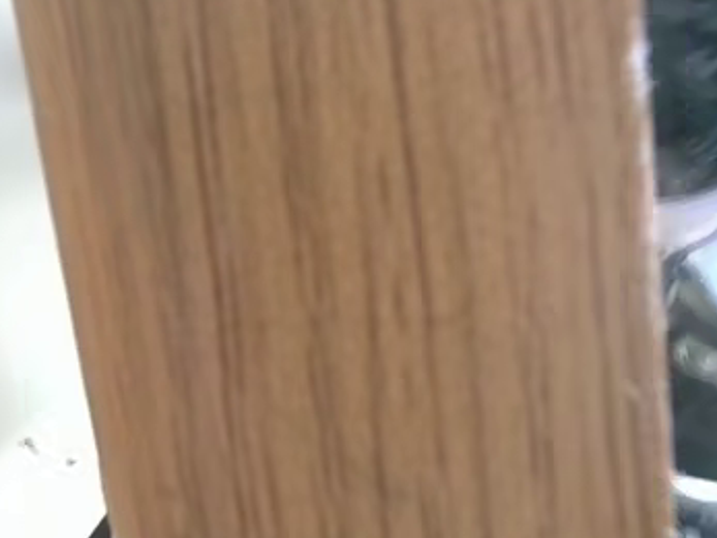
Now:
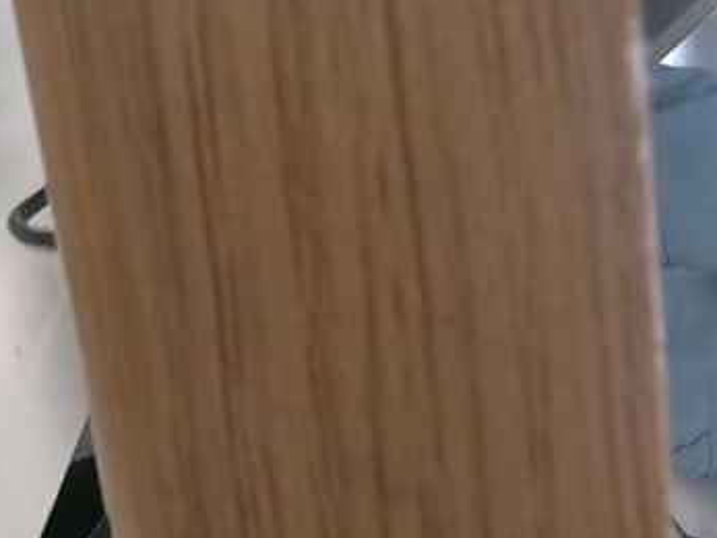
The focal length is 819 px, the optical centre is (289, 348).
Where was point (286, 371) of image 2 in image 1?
moved
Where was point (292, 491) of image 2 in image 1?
moved
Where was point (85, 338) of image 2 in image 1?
on the gripper
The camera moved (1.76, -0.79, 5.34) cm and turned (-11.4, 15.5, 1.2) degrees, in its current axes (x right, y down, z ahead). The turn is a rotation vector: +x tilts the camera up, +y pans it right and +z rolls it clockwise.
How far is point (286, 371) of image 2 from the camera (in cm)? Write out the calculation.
In image 1: it moved, so can't triangulate
Depth by eye ≈ 5.5 cm
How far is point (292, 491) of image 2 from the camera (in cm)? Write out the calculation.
In image 1: it moved, so can't triangulate
Depth by eye ≈ 5.6 cm
